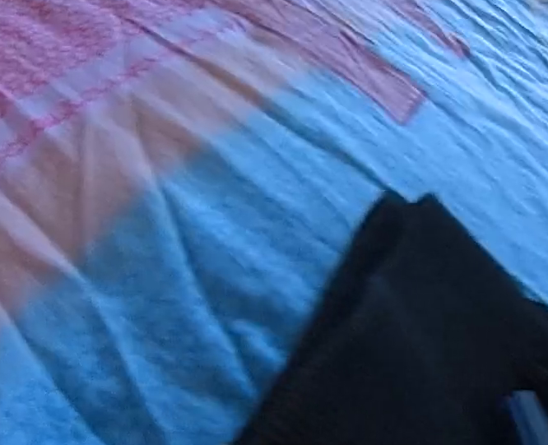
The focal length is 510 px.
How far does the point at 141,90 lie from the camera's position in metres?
0.197

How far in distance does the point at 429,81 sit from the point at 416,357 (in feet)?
0.670

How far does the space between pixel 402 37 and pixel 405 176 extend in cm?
14.0

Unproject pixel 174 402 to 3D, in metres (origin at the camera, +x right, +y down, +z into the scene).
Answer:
(-0.028, 0.047, 0.128)

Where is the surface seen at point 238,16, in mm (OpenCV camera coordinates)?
(-23, -108, 252)

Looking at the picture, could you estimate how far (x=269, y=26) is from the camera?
25.5 centimetres

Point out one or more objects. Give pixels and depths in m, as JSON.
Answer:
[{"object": "bed", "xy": [169, 86], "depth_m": 0.203}, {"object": "black pants", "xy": [417, 359], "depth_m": 0.118}]

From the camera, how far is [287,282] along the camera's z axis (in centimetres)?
16.0

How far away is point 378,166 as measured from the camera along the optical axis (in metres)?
0.212

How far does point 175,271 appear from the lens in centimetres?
15.2

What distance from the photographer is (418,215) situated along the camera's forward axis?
0.152 m

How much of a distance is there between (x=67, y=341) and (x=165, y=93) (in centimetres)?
10.9

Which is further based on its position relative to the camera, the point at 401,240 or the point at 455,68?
the point at 455,68

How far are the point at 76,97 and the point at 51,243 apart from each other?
0.221ft

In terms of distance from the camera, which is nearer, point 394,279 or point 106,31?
point 394,279

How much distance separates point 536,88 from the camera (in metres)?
0.345

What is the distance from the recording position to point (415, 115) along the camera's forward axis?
0.250 m

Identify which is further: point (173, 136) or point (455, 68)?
point (455, 68)
